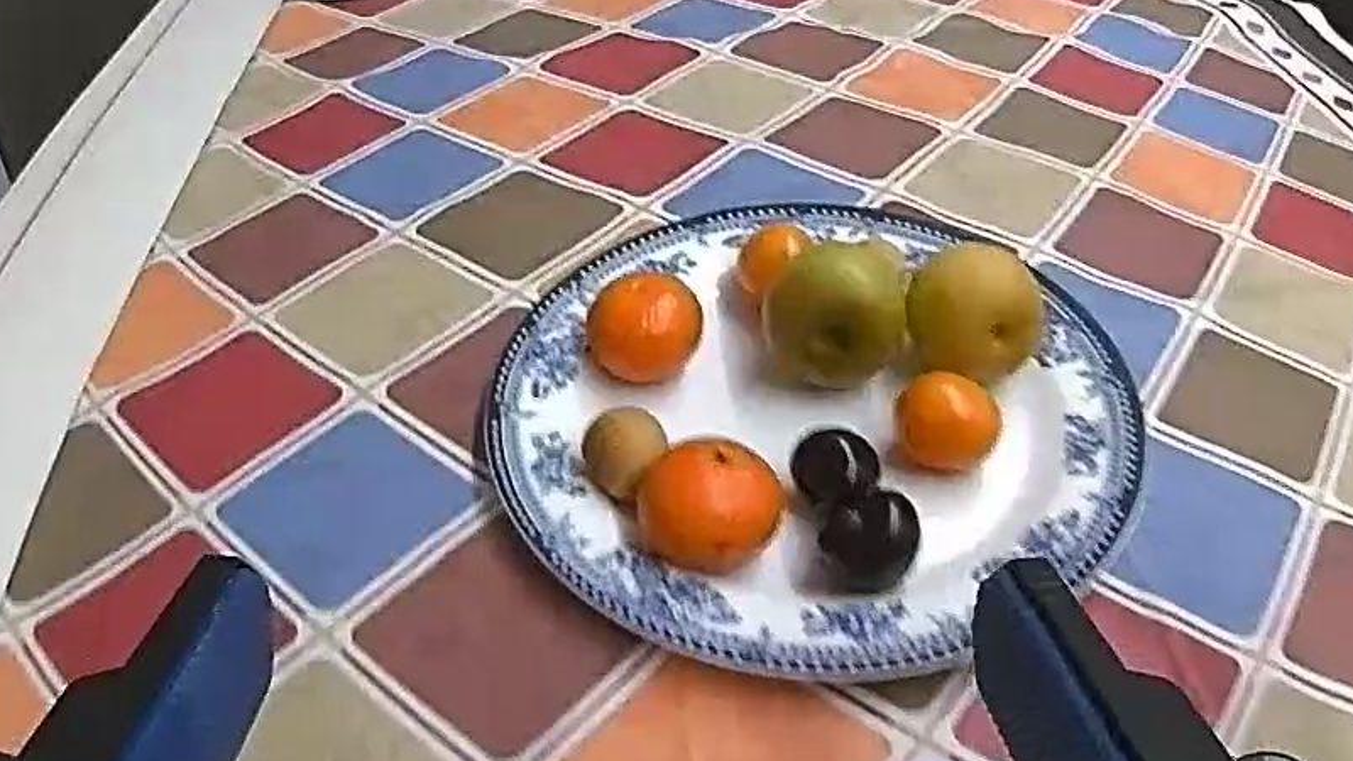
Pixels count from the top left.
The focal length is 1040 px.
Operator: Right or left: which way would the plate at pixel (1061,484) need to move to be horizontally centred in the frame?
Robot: left
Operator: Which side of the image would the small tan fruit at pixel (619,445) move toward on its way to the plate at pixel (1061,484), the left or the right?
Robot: right
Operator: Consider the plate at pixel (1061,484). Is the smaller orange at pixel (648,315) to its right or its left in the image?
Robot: left
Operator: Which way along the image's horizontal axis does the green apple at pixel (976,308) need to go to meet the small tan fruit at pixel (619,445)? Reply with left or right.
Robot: left
